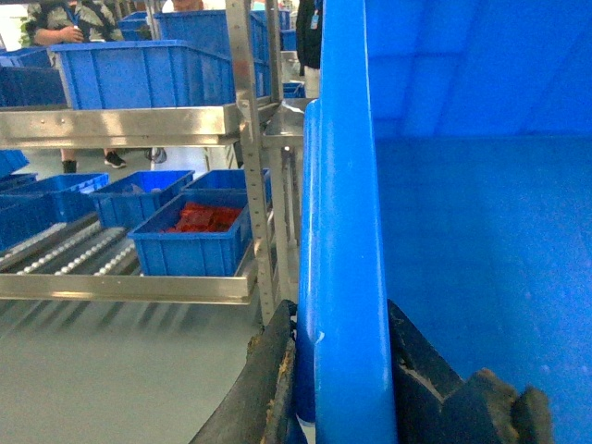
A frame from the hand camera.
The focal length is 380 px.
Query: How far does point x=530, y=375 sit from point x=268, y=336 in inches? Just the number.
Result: 7.9
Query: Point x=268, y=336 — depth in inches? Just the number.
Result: 3.2
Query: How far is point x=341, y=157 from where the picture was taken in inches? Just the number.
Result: 3.8
